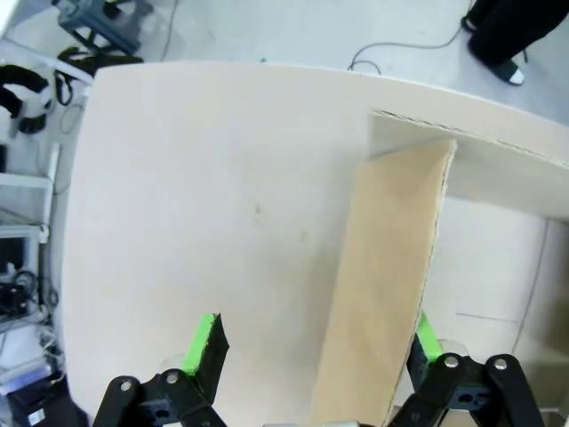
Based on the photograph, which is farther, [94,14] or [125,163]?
[94,14]

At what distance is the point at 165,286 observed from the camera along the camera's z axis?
0.384m

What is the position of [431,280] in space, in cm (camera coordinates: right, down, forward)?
(15.1, 5.5, 32.0)

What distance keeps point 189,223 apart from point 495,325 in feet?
1.249

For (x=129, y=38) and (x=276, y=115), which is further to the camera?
(x=129, y=38)

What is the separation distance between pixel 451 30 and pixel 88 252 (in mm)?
1485

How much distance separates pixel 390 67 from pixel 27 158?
2.135m

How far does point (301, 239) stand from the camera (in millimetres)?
349

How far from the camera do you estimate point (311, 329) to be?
1.154 feet

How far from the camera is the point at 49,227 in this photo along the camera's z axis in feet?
4.890

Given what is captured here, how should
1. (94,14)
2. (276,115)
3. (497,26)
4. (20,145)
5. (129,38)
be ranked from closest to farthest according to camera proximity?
(276,115) → (497,26) → (94,14) → (129,38) → (20,145)

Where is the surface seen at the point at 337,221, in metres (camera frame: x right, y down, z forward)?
(0.050, -0.008, 0.340)

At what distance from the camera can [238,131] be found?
356 mm

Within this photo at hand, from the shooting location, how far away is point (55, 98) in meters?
1.436

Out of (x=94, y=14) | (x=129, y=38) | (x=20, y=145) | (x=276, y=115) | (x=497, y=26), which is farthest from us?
(x=20, y=145)

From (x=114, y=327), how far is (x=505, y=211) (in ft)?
1.744

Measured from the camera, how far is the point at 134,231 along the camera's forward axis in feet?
1.279

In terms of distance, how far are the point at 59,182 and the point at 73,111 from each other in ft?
1.337

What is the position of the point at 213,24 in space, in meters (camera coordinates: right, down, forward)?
(-0.365, -0.967, 1.276)

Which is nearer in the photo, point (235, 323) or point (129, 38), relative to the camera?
point (235, 323)

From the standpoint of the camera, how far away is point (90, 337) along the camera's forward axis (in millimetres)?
419

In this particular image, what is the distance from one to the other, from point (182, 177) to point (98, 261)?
0.186 meters

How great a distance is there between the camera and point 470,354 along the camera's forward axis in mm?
312
